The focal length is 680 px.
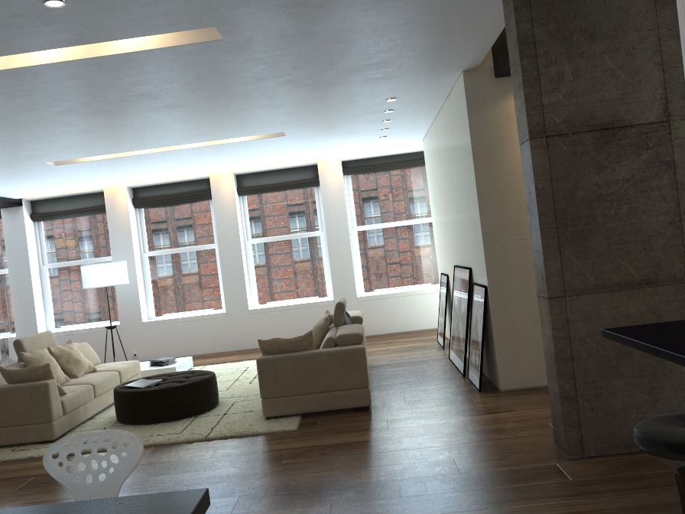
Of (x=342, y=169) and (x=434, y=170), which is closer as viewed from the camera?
(x=434, y=170)

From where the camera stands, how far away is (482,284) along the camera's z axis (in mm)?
6650

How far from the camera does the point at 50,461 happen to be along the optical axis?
280cm

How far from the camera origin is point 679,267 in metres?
4.27

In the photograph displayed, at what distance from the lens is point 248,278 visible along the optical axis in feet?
38.4

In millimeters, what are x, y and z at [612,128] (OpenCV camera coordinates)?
(1682, -798, 4268)

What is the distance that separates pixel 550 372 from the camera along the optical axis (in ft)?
14.7

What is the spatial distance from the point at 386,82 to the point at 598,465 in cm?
385

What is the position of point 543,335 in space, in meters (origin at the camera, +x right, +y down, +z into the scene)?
(1.33, 0.52, 4.52)

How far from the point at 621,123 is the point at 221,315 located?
8.31 meters

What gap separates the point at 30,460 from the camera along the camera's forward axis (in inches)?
227

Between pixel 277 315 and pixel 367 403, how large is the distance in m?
5.44

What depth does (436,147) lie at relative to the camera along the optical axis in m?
8.85

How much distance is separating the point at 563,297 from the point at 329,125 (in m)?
4.55

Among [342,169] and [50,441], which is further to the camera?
[342,169]

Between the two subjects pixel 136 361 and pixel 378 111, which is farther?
pixel 136 361

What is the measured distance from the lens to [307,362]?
20.2ft

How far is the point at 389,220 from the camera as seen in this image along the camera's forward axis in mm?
11713

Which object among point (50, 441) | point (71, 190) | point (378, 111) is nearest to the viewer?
point (50, 441)

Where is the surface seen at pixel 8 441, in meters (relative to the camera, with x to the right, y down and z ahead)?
(-3.11, 1.72, 6.24)

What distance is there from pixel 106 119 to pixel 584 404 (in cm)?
491

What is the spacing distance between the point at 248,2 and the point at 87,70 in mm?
1586

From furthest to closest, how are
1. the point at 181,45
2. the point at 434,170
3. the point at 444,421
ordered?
the point at 434,170, the point at 444,421, the point at 181,45
